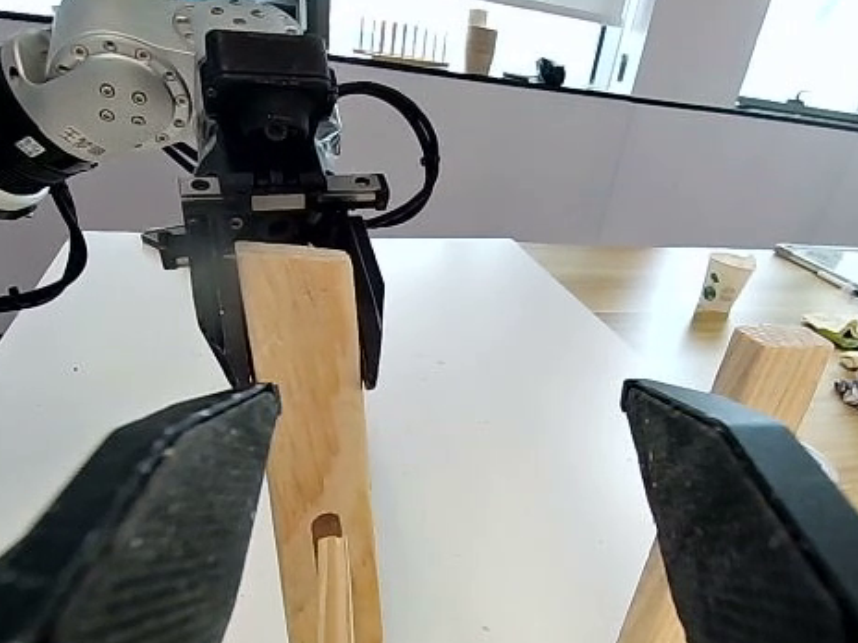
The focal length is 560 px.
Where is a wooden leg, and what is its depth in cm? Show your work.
Pixel: (296, 287)
Endpoints: (273, 510), (368, 497)
Apparent size = √((368 − 273)² + (510 − 497)²) = 96 px
Actual size ≈ 2.9 cm
Distance from the camera = focal length × actual size / apparent size = 560 × 2.9 / 96 = 16.9 cm
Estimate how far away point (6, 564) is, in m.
0.06
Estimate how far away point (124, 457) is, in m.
0.07
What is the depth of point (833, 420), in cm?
54.9
